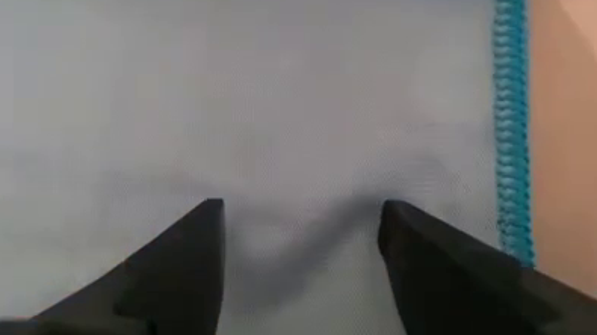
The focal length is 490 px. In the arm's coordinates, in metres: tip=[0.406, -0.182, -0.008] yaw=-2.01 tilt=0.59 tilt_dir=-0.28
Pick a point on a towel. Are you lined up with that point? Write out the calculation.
Towel: pixel (303, 221)
Spot straight below the gripper: (301, 238)
Gap right in the picture ~ 0.000 m
Gap up in the picture ~ 0.004 m
Picture right, in the arm's axes = (cos(yaw), sin(yaw)) = (cos(-2.01), sin(-2.01)) = (-0.425, -0.905)
Picture up, in the arm's axes = (-sin(yaw), cos(yaw)) = (0.905, -0.425)
Move = gap right * picture right + gap up * picture up = 0.000 * (-0.425, -0.905) + 0.004 * (0.905, -0.425) = (0.004, -0.002) m
Goal = tip + move = (0.406, -0.182) + (0.004, -0.002) = (0.410, -0.184) m
Distance to move = sqrt(0.004**2 + (-0.002)**2) = 0.004 m
Lined up (within 0.02 m)? 0.004 < 0.02, so yes
